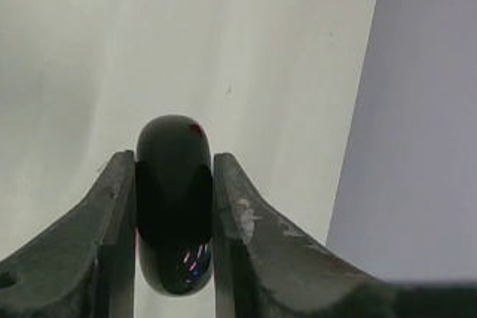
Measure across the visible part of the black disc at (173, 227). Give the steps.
True size ~ 4.6 cm
Endpoints: (173, 115), (173, 294)
Size in the image = 294 - 115 = 179 px
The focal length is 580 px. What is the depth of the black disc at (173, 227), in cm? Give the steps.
Distance = focal length * true size / size in the image = 580 * 4.6 / 179 = 14.9 cm
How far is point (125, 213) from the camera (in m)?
0.113
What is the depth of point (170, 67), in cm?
27.4
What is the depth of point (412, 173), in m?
0.707
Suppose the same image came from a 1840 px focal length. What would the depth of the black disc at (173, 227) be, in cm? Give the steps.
Distance = focal length * true size / size in the image = 1840 * 4.6 / 179 = 47.3 cm
